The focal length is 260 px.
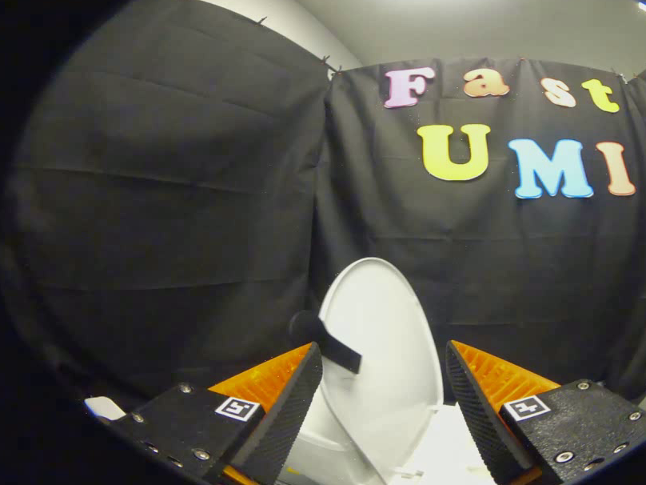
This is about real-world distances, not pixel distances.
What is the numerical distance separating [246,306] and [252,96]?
3.422 feet

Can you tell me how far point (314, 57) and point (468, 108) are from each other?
3.423ft

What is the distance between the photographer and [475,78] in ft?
3.035

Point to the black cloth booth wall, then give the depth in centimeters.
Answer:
(184, 202), 85.5 centimeters

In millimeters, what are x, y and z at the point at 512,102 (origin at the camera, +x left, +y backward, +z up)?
(-853, -830, 787)

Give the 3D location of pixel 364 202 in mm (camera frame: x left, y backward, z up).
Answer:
(-182, -1140, 206)

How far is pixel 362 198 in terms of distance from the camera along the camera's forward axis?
45.07 inches

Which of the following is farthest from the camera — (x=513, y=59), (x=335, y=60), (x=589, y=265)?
(x=335, y=60)

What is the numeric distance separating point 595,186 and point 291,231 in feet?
4.596

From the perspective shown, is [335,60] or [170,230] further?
[335,60]

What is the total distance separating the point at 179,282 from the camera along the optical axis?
834mm

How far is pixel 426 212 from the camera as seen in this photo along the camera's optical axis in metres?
1.013

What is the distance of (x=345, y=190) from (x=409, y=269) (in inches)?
19.94

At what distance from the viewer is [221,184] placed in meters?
0.957

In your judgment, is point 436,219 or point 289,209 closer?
point 436,219

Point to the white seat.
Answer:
[452,458]

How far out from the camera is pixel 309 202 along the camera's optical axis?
4.133 feet

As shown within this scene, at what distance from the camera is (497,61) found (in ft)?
2.813

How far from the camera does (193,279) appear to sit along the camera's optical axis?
2.866 feet
